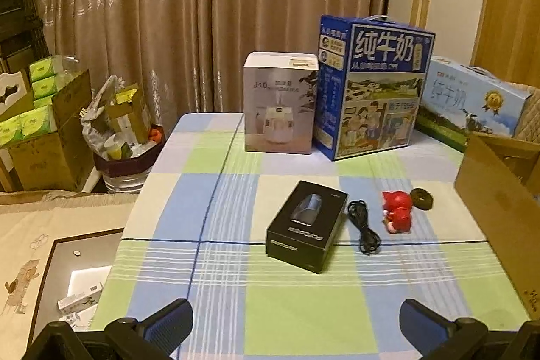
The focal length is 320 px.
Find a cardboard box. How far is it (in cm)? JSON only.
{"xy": [513, 227], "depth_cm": 39.8}
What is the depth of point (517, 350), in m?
0.065
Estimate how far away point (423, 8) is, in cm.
86.4
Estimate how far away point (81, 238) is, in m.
0.627
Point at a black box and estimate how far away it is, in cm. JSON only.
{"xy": [306, 227], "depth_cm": 40.5}
